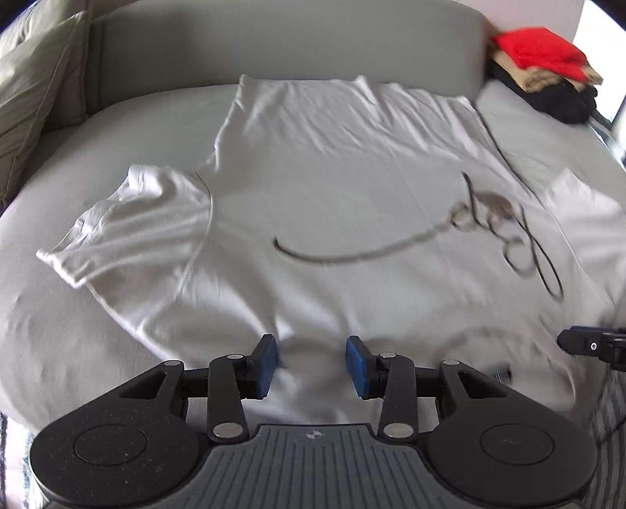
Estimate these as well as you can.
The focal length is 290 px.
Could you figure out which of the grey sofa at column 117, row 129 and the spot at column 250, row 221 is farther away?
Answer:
the grey sofa at column 117, row 129
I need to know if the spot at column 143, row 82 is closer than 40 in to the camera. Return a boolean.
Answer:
true
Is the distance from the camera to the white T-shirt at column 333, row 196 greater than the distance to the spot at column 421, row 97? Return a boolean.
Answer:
false
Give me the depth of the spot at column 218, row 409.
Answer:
6.9 cm
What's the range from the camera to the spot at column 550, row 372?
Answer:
15.2 cm
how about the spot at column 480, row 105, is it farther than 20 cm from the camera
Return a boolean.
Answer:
true
